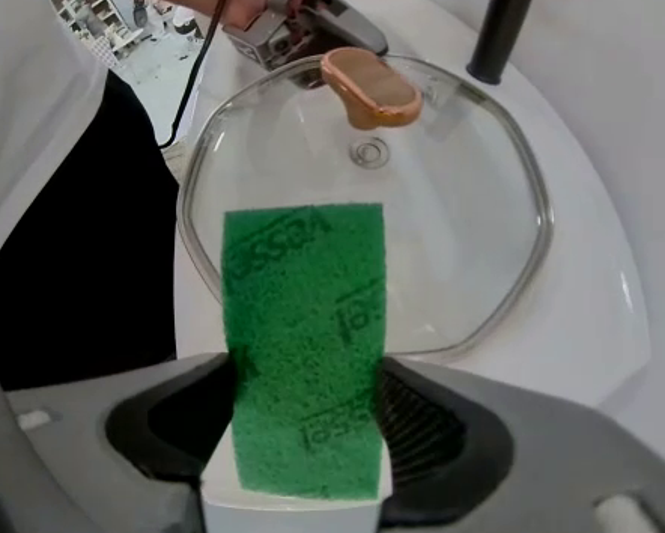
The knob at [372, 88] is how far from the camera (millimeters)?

101

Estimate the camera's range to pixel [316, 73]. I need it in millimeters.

202

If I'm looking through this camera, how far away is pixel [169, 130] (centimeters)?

153.6

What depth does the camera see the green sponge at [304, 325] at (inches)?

3.6

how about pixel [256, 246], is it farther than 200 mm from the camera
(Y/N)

N

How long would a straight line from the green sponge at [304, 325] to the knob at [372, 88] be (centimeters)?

12.5

